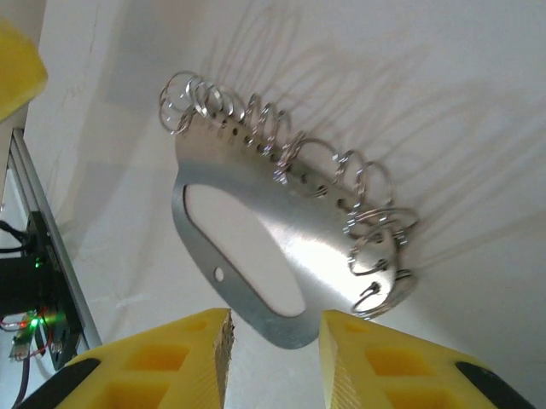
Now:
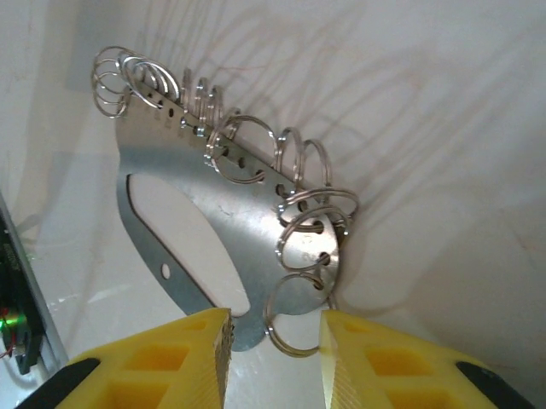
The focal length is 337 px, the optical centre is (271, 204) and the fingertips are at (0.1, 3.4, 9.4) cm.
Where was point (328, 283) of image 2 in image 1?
[385, 286]
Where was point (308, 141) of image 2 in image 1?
[370, 163]
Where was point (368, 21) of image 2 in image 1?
[431, 62]
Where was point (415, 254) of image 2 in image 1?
[469, 263]
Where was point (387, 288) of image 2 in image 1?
[441, 292]
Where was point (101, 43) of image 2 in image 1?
[166, 66]
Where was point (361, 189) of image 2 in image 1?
[419, 206]
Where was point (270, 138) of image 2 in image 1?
[332, 158]
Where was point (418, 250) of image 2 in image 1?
[471, 260]
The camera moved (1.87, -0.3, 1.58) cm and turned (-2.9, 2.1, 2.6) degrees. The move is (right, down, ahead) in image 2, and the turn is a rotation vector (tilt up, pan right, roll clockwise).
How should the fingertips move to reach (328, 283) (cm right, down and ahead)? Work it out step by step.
In image 1: (385, 286)
Lens distortion: small
With the camera's turn undone = (385, 286) rotated by (2.9, -2.1, -2.6) degrees = (373, 262)
Parallax in x = 373 − 328 = 45 px
Pixels from centre = 373 − 271 = 102 px
Depth = (focal length × move right − pixels from centre × move ahead) / parallax = (337 × 1.87 − 102 × 1.58) / 45 = (630.19 − 161.16) / 45 = 469.03 / 45 = 10.4 cm
Right of the camera = (x − centre x) × depth / focal length = (328 − 271) × 10.4 / 337 = 1.8 cm
Down from the camera = (y − centre y) × depth / focal length = (283 − 204) × 10.4 / 337 = 2.4 cm
Offset = (right, down, depth) − fingertips = (1.8, 2.4, 10.4) − (0.1, 3.4, 9.4) = (1.7, -1.0, 1.0) cm
Is that point where the fingertips would close? maybe
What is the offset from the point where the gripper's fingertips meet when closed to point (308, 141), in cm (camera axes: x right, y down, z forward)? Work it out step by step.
In image 1: (370, 163)
Lens distortion: small
With the camera's turn undone = (370, 163) rotated by (2.9, -2.1, -2.6) degrees = (355, 142)
Parallax in x = 355 − 308 = 47 px
Pixels from centre = 355 − 271 = 84 px
Depth = (focal length × move right − pixels from centre × move ahead) / parallax = (337 × 1.87 − 84 × 1.58) / 47 = (630.19 − 132.72) / 47 = 497.47 / 47 = 10.6 cm
Right of the camera = (x − centre x) × depth / focal length = (308 − 271) × 10.6 / 337 = 1.2 cm
Down from the camera = (y − centre y) × depth / focal length = (141 − 204) × 10.6 / 337 = -2.0 cm
Offset = (right, down, depth) − fingertips = (1.2, -2.0, 10.6) − (0.1, 3.4, 9.4) = (1.1, -5.4, 1.2) cm
Is that point where the fingertips would close? no
